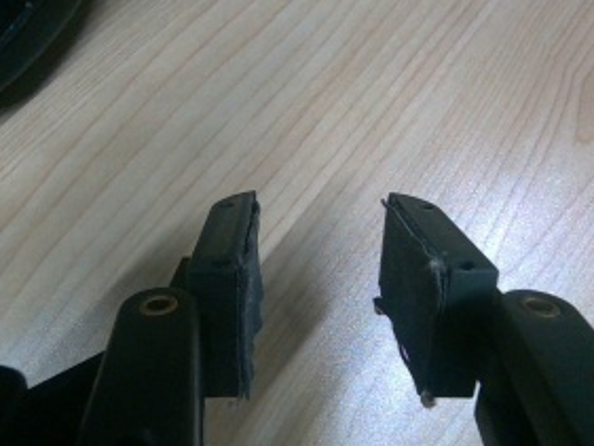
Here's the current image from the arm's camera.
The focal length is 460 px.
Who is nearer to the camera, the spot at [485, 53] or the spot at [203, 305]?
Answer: the spot at [203, 305]
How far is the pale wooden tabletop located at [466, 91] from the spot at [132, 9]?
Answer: 116 mm
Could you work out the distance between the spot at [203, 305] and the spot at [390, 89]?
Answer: 110 mm
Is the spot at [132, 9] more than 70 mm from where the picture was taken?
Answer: yes
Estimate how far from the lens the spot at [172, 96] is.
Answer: 144 mm
